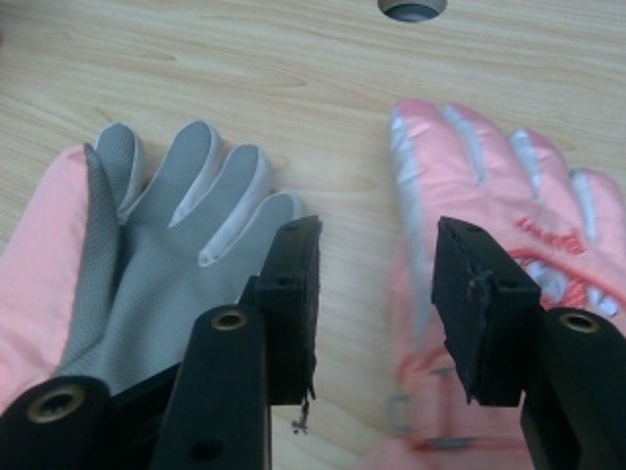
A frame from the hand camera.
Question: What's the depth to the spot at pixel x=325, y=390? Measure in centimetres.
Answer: about 17.8 centimetres

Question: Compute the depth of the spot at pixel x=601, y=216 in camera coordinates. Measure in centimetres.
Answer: about 17.6 centimetres

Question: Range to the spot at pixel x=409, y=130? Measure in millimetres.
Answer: about 180 millimetres

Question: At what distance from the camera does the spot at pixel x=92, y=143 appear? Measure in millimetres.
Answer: about 267 millimetres

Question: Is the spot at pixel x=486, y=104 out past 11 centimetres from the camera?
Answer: yes

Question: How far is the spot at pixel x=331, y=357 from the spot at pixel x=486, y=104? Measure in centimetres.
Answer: about 17.3 centimetres

